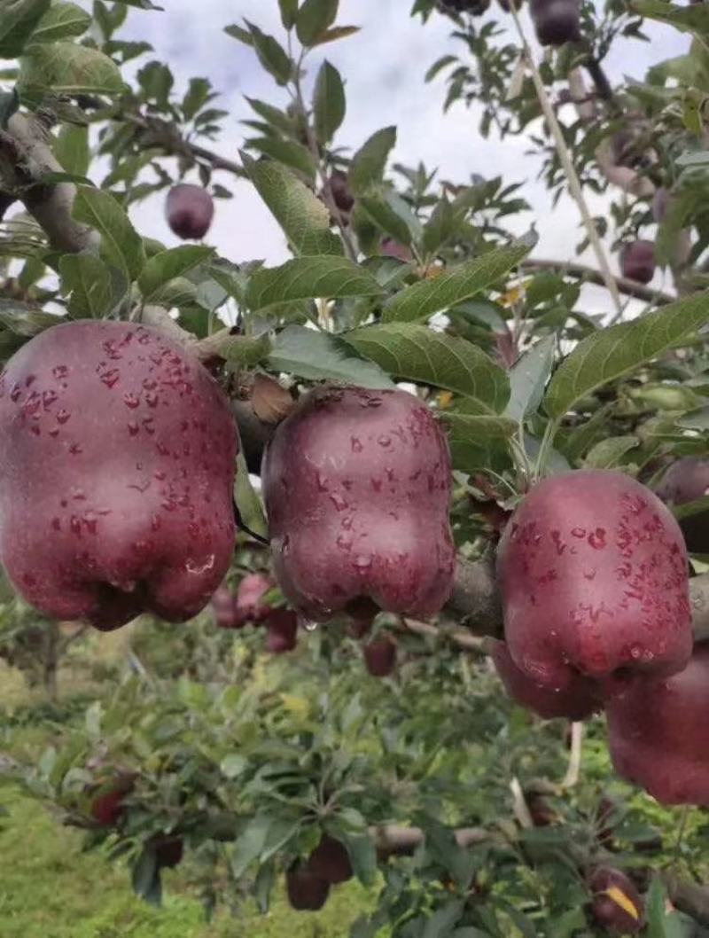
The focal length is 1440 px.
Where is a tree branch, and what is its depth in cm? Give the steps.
Position in the image: (598, 279)
Edge pixels: (524, 261), (673, 300)
Size in the image = sqrt((673 - 524)**2 + (300 - 261)**2) = 154 px
True size ~ 13.8 cm
Distance from the camera = focal length * true size / size in the image = 1440 * 13.8 / 154 = 129.0 cm
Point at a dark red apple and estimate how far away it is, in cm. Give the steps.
Position in the image: (360, 504)
Edge pixels: (345, 387), (379, 607)
Size in the image = sqrt((379 - 345)**2 + (607 - 387)**2) = 223 px
True size ~ 8.8 cm
Distance from the camera = focal length * true size / size in the image = 1440 * 8.8 / 223 = 56.8 cm
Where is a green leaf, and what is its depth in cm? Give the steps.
Position in the image: (434, 360)
Edge pixels: (348, 332), (508, 388)
Size in the image = sqrt((508 - 348)**2 + (388 - 332)**2) = 170 px
True size ~ 6.9 cm
Distance from the camera = focal length * true size / size in the image = 1440 * 6.9 / 170 = 58.4 cm
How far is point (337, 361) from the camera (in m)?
0.56
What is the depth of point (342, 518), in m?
0.57
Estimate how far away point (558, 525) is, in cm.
58.8
